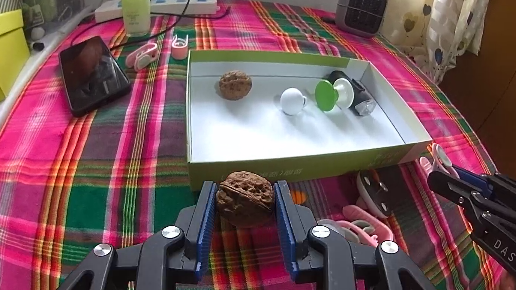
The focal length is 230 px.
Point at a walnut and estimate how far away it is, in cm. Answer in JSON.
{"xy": [245, 196], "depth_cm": 10.5}
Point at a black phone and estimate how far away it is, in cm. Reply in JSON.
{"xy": [93, 76], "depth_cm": 22.6}
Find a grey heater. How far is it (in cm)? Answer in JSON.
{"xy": [362, 0], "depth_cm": 39.6}
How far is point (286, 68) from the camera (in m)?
0.269
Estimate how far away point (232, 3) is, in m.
0.482
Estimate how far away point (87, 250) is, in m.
0.118
